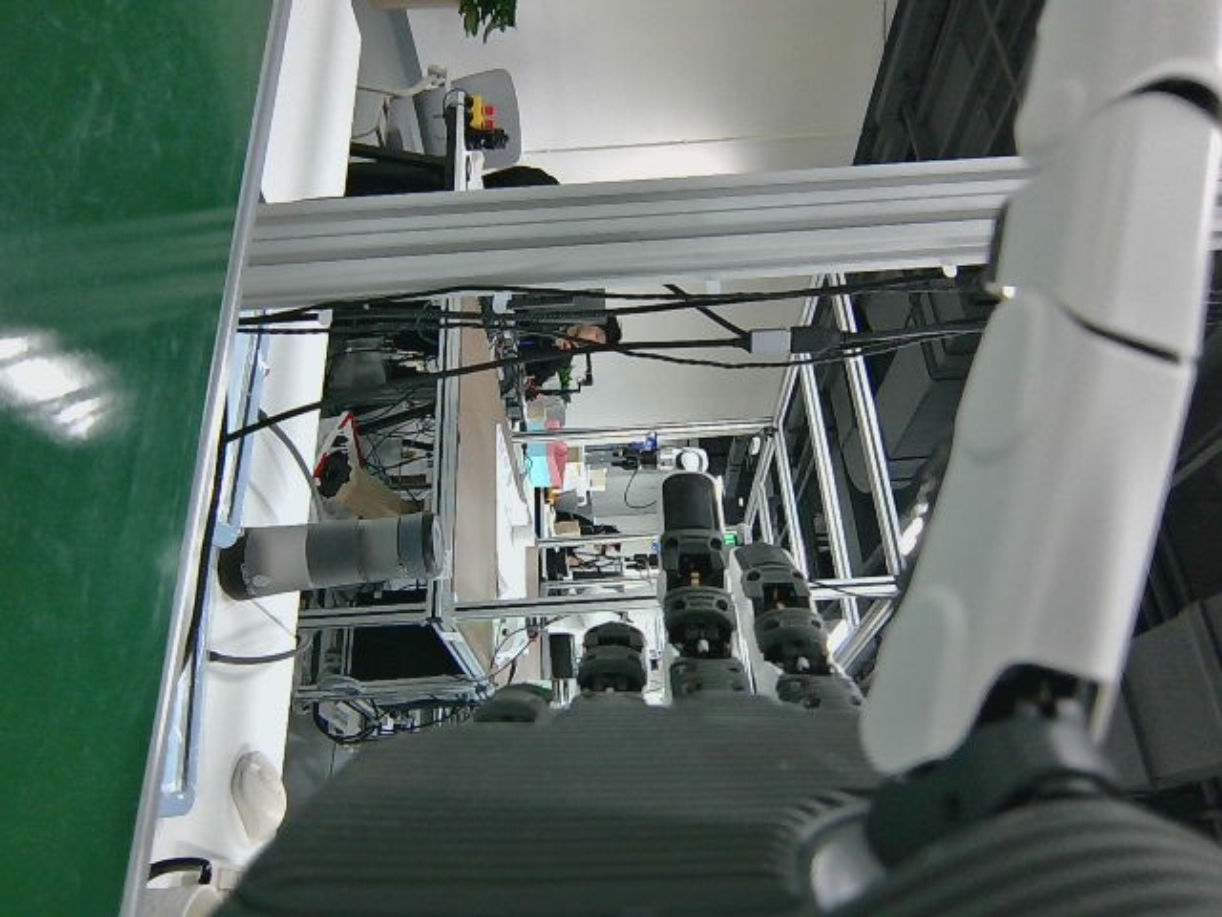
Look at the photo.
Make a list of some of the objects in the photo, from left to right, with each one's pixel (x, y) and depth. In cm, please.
green board: [126, 125]; 26.7 cm
gray cylinder: [329, 553]; 94.7 cm
aluminum profile frame: [890, 216]; 52.1 cm

